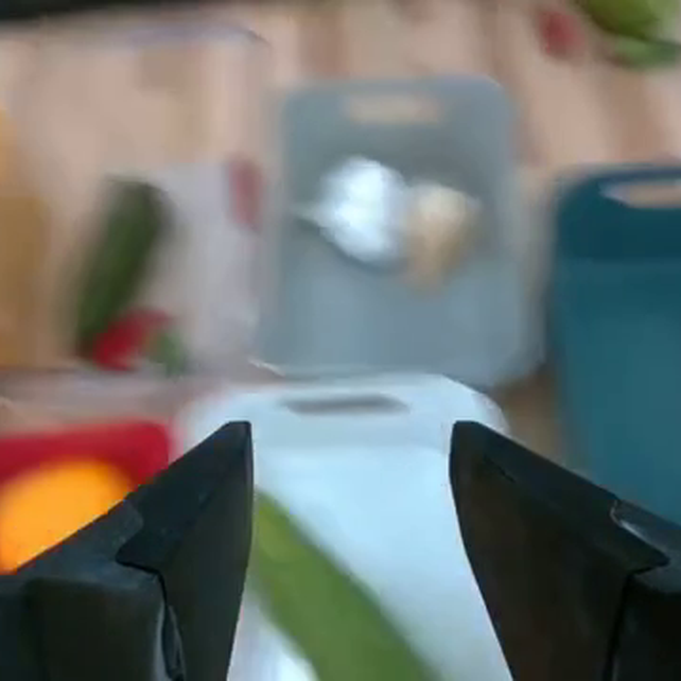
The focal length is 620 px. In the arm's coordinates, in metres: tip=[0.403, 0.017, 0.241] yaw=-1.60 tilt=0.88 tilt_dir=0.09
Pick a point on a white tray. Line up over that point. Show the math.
White tray: pixel (347, 426)
Where the gripper would land: (383, 608)
Gap right in the image ≈ -0.012 m
Gap up in the image ≈ 0.084 m
Image right, in the arm's axes = (cos(yaw), sin(yaw)) = (cos(-1.60), sin(-1.60)) = (-0.029, -1.000)
Image up, in the arm's axes = (-sin(yaw), cos(yaw)) = (1.000, -0.029)
Move = gap right * image right + gap up * image up = -0.012 * (-0.029, -1.000) + 0.084 * (1.000, -0.029) = (0.084, 0.010) m
Goal = tip + move = (0.403, 0.017) + (0.084, 0.010) = (0.487, 0.027) m
Length of the move = sqrt(0.084^2 + 0.010^2) = 0.085 m
Already lined up (within 0.02 m)? 0.085 >= 0.02, so no
